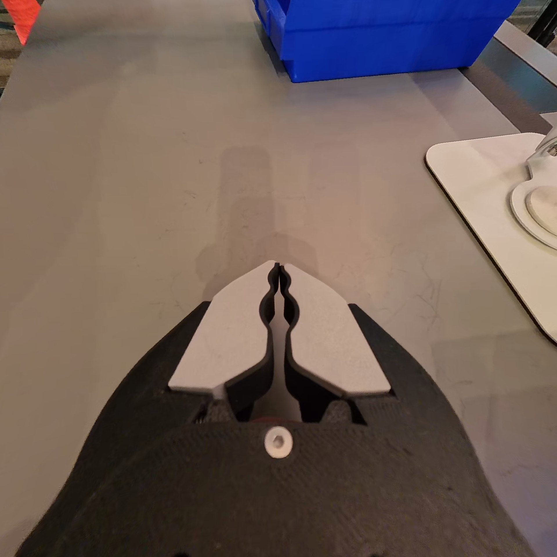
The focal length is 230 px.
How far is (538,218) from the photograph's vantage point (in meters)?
0.20

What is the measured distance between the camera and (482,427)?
0.471 feet

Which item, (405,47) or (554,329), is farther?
(405,47)

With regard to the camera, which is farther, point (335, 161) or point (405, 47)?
point (405, 47)

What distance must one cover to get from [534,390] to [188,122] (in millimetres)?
378

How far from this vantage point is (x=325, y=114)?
0.27 metres

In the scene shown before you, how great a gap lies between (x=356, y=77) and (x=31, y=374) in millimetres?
447

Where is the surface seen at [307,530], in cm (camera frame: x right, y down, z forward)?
(0.5, 4.2, 3.9)

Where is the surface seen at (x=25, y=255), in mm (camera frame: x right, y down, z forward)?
(-194, -18, 180)

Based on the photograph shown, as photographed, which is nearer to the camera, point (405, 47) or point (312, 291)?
point (312, 291)

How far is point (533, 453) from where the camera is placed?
0.14 m

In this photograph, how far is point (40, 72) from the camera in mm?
283

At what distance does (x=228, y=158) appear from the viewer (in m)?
0.24

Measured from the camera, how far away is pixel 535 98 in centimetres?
30.8

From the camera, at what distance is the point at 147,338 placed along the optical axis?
158mm

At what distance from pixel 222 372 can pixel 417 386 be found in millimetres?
56

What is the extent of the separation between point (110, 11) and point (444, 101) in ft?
1.67

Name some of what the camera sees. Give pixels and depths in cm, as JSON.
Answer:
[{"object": "grey table", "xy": [135, 180], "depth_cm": 21.8}]
